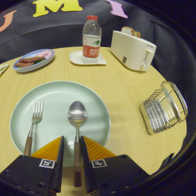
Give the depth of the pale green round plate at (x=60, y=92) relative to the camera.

198 millimeters.

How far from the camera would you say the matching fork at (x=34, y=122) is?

135 millimeters.

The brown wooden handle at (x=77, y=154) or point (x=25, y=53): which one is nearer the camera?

The brown wooden handle at (x=77, y=154).

